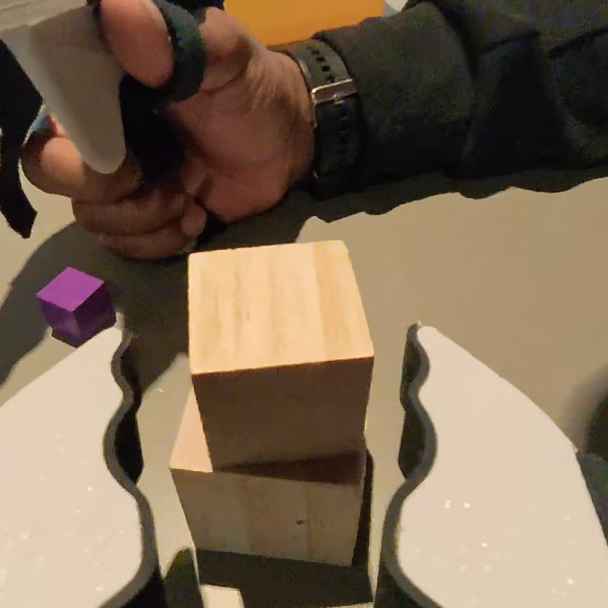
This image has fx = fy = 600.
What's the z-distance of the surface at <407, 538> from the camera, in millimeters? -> 75mm
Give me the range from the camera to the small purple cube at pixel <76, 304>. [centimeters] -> 23.4cm
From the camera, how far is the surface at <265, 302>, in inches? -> 5.3in
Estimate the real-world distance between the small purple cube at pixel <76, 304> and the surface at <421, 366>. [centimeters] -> 16.4cm
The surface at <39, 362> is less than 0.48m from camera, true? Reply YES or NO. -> YES
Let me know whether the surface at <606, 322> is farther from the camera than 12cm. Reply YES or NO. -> YES
